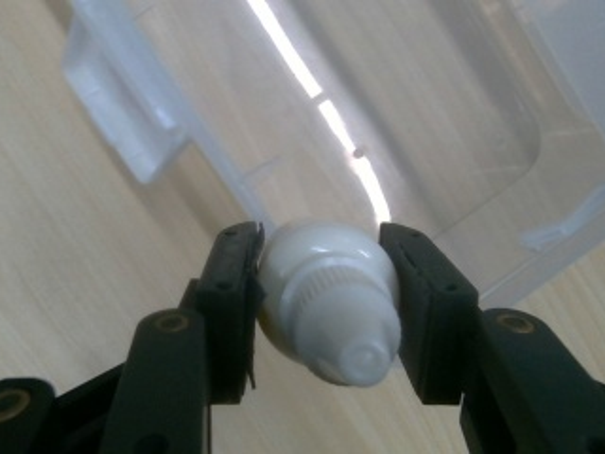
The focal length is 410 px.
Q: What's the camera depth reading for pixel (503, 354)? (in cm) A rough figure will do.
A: 6
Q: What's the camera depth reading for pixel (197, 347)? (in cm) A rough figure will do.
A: 6
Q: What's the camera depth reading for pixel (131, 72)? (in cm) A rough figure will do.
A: 14
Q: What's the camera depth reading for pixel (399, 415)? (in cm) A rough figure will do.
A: 28
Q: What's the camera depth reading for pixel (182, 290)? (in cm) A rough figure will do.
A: 25
